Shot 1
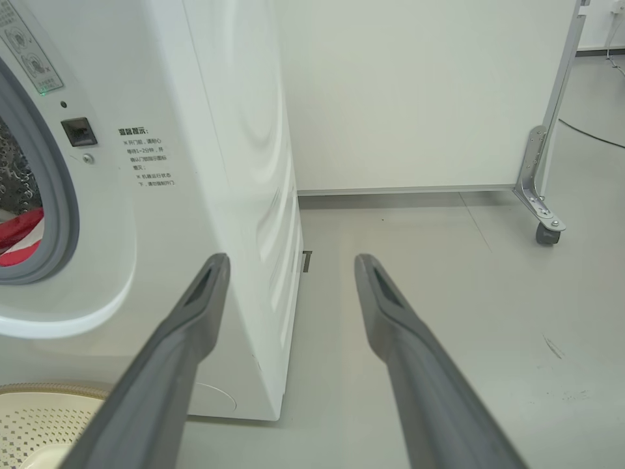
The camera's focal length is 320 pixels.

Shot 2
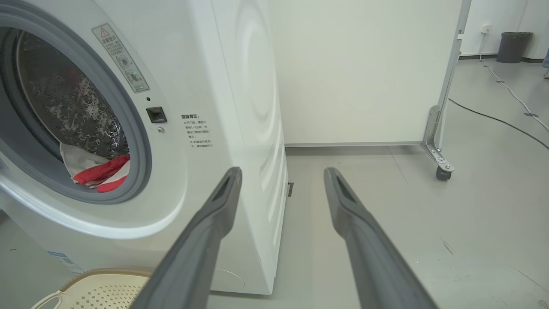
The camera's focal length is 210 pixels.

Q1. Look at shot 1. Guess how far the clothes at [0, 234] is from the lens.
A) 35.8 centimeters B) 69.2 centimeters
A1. A

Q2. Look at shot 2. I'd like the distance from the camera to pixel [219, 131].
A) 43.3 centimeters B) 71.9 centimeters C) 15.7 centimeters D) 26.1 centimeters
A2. D

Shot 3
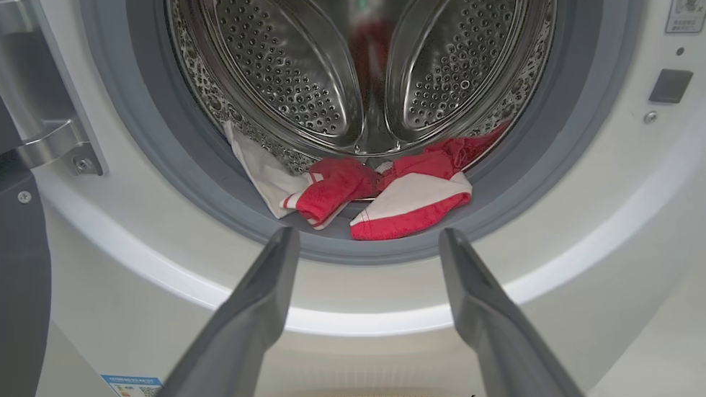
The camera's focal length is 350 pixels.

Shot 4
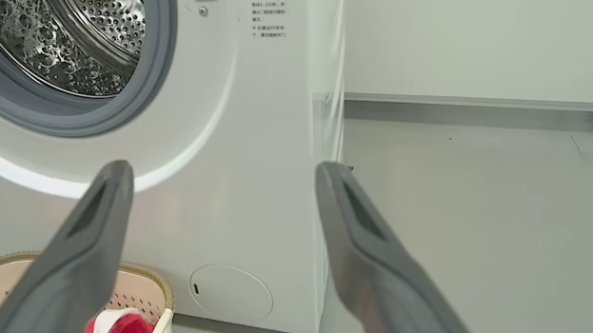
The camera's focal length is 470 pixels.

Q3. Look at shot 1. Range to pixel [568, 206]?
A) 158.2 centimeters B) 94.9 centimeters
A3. B

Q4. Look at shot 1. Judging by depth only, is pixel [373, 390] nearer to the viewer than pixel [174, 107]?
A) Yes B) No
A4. B

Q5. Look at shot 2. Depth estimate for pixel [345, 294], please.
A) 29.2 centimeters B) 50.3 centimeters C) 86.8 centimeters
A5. B

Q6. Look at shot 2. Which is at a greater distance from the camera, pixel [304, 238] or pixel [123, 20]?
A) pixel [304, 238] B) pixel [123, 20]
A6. A

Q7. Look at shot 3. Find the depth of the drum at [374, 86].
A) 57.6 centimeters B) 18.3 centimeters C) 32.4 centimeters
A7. A

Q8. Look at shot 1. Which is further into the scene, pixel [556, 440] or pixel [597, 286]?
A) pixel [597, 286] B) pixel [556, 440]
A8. A

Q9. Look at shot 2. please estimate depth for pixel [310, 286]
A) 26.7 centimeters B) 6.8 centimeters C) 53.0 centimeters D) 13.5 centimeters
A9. C

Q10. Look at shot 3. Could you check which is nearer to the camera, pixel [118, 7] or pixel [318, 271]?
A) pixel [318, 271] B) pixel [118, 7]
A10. B

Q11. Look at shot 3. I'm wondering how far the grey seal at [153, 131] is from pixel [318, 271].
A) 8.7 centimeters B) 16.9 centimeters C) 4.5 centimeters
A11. B

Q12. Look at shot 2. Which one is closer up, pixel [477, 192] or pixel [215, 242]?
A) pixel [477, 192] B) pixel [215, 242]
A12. B

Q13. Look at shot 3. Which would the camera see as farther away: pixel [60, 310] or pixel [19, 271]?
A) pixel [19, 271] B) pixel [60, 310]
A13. B

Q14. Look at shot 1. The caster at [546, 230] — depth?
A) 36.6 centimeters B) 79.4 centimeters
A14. B

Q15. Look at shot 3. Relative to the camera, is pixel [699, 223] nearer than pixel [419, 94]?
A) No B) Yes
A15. B

